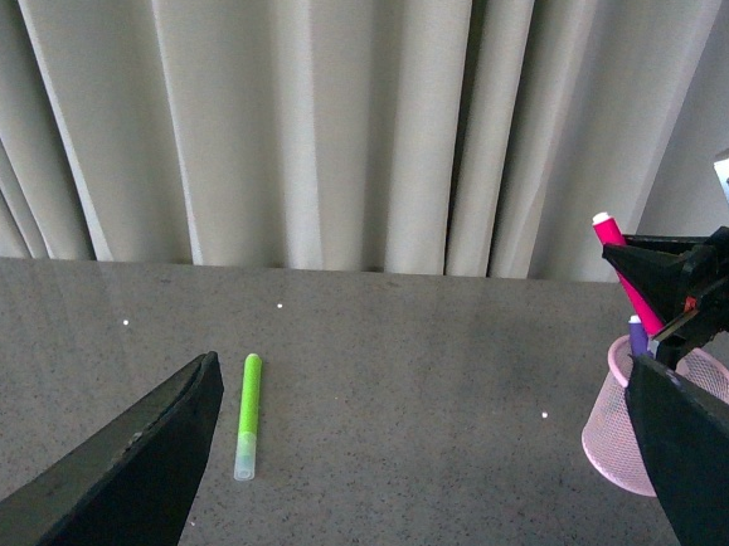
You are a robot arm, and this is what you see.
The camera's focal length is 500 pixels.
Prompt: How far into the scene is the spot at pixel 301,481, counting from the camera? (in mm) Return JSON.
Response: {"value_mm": 394}

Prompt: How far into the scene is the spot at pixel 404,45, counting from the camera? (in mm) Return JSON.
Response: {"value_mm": 527}

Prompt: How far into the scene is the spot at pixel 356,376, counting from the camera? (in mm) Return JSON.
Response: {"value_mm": 495}

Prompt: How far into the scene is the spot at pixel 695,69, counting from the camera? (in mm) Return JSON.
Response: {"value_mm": 511}

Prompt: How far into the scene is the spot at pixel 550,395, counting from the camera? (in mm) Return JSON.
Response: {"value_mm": 484}

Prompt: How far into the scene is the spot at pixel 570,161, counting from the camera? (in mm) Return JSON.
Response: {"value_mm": 613}

